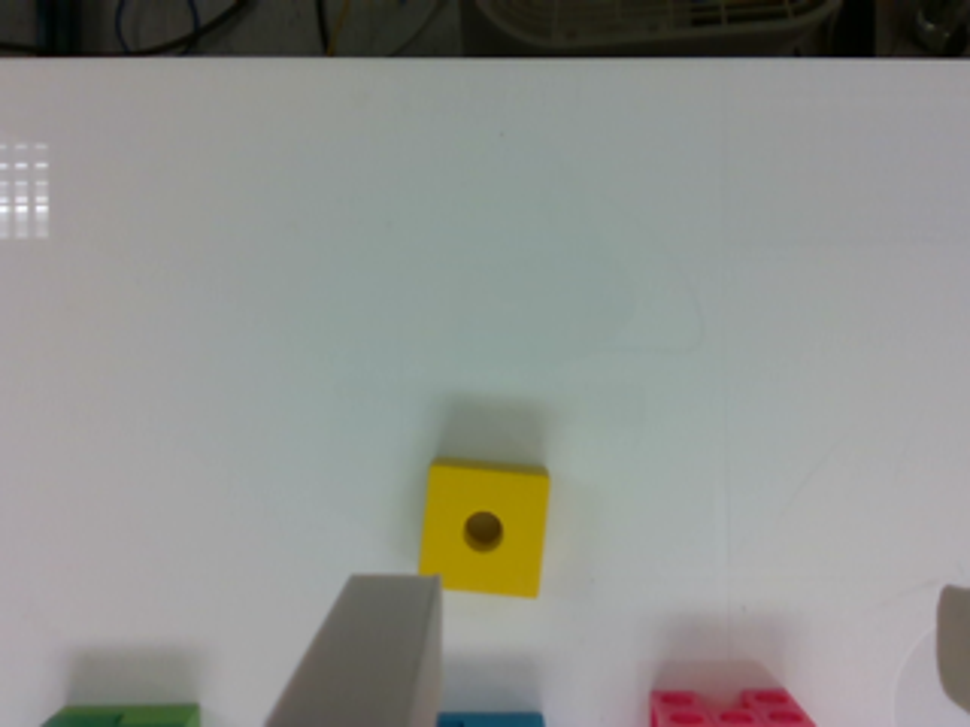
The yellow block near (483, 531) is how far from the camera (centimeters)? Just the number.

38.4

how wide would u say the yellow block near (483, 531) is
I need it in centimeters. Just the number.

4.7

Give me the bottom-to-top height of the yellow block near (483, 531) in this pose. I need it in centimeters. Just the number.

2.7

